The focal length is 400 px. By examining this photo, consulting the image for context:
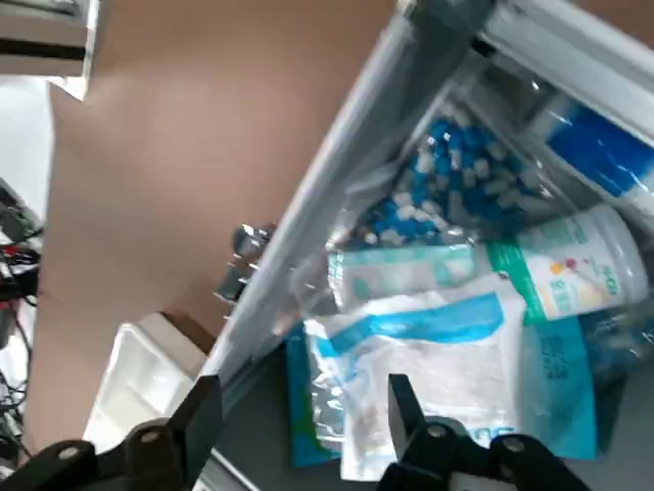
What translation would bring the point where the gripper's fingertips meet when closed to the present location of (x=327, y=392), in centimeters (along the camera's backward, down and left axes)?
(-7.7, 3.1, -0.8)

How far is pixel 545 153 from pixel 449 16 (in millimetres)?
96

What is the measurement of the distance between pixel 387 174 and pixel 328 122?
0.222ft

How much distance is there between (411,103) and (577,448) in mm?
163

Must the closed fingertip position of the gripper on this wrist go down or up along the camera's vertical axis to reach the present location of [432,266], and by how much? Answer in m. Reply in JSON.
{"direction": "up", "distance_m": 0.046}

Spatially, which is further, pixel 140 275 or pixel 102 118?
pixel 140 275

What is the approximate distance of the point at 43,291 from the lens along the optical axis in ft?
1.481

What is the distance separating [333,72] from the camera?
0.229 meters

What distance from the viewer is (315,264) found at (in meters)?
0.188

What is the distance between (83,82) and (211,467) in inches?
11.79

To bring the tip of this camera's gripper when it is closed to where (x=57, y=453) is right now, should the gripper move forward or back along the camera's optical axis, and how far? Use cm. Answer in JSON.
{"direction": "back", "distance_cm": 6.1}

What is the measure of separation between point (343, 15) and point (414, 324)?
0.170m

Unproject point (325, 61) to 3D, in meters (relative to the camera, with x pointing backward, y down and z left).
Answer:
(-0.229, -0.108, 0.002)

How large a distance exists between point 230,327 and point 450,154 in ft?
0.446

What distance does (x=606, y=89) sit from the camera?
0.095 meters

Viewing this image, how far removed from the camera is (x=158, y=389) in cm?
41.6

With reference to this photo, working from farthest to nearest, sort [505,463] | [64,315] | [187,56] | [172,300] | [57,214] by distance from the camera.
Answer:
1. [64,315]
2. [57,214]
3. [172,300]
4. [187,56]
5. [505,463]

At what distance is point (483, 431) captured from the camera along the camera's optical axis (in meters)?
0.163

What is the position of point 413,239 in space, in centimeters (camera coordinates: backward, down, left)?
(-21.8, -0.4, -4.7)

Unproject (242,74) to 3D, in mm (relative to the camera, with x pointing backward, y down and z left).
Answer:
(-254, -111, 55)

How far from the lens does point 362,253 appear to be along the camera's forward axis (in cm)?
18.2

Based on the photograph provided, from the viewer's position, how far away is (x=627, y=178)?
157 mm

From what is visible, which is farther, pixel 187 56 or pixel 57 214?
pixel 57 214

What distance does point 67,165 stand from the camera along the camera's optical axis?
358 millimetres

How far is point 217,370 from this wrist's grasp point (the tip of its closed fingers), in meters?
0.046

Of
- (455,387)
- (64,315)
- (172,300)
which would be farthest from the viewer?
(64,315)

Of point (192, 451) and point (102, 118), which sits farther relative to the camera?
point (102, 118)
